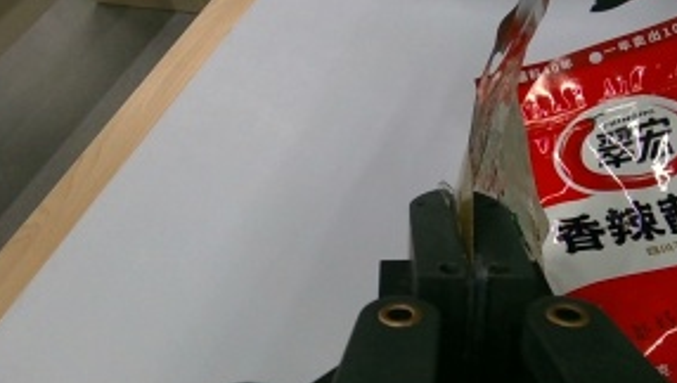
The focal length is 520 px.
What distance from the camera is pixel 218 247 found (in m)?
0.37

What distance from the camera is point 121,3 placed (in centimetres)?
193.5

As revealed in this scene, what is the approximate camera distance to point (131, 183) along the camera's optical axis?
43.9 centimetres

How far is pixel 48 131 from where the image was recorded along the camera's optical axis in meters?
1.67

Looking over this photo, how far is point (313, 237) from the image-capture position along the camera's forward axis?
0.34m

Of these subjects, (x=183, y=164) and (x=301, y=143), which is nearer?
(x=301, y=143)

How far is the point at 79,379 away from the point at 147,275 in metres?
0.08

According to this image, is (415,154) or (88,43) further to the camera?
(88,43)

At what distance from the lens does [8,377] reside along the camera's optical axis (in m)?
0.37

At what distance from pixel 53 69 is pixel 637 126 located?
1968 mm

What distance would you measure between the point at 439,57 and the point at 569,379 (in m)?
0.36

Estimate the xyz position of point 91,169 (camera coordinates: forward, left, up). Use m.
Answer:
(0.500, 0.224, 0.020)

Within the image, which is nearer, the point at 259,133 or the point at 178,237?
the point at 178,237

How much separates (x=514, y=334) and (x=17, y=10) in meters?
1.55

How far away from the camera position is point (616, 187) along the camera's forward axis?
0.28m

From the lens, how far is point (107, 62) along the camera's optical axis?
5.805 ft

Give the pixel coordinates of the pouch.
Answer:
[505, 98]

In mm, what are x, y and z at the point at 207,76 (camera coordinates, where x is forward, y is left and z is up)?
(483, 116, 103)
